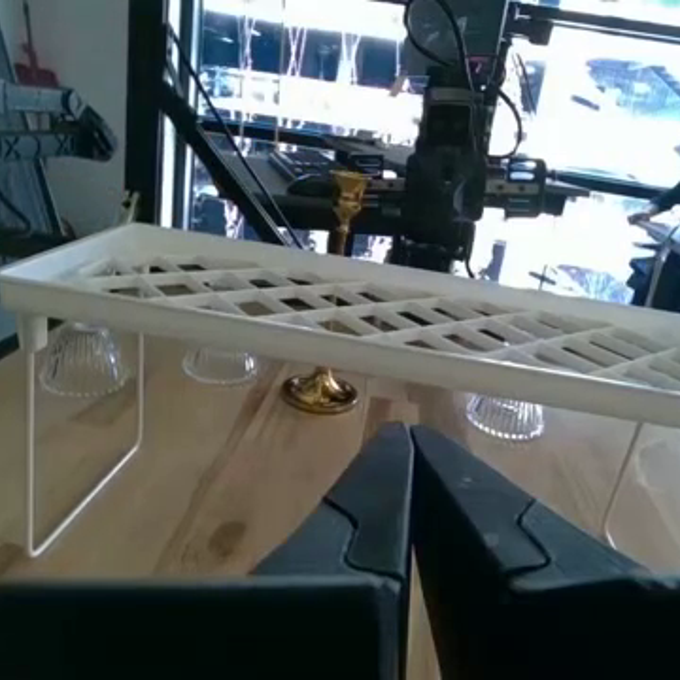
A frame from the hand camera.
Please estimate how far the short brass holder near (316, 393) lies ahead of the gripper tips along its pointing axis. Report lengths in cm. Approximately 37.5 cm.
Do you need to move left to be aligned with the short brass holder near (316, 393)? Yes
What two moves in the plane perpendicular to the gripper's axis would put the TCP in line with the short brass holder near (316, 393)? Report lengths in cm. 4.8 cm left / 17.1 cm down.
